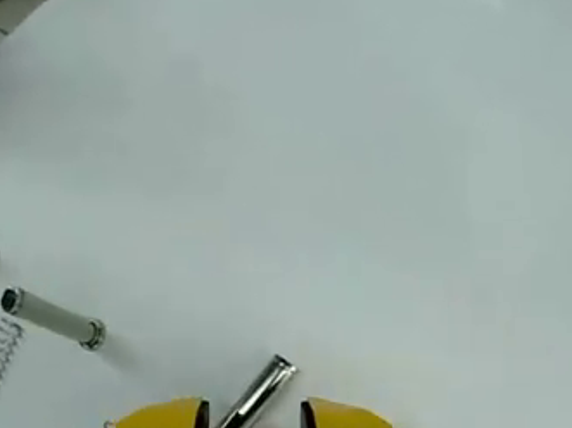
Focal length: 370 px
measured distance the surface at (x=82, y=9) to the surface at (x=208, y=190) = 44.4 centimetres
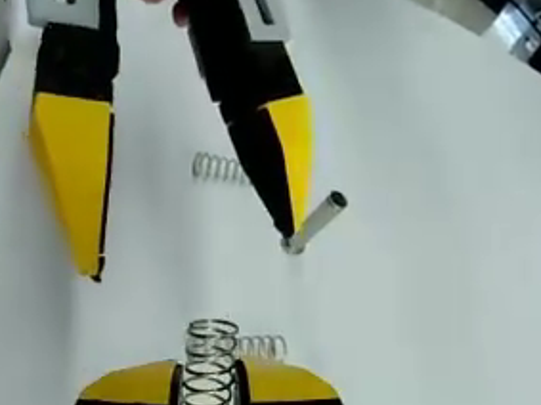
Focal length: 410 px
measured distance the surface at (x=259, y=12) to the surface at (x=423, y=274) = 23.7 centimetres
